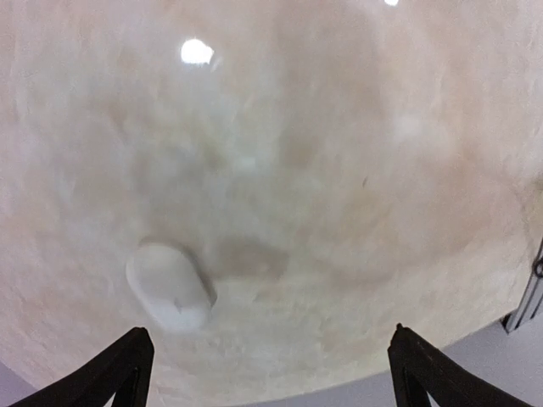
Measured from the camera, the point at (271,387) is 25.5 cm away.
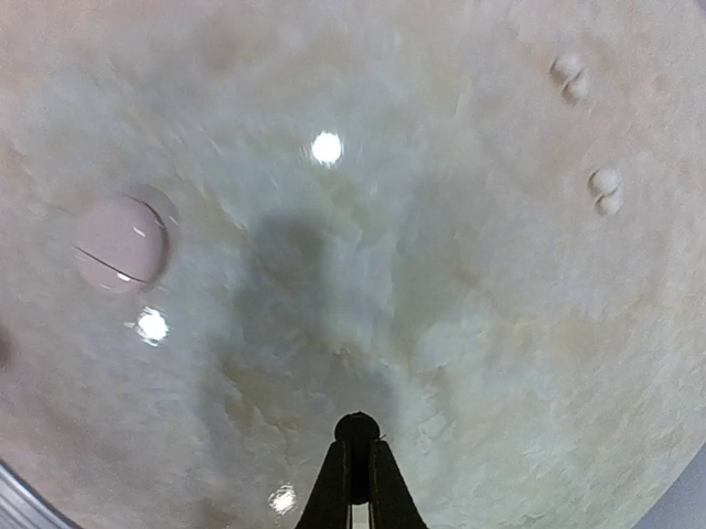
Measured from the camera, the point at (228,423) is 19.3 cm away.
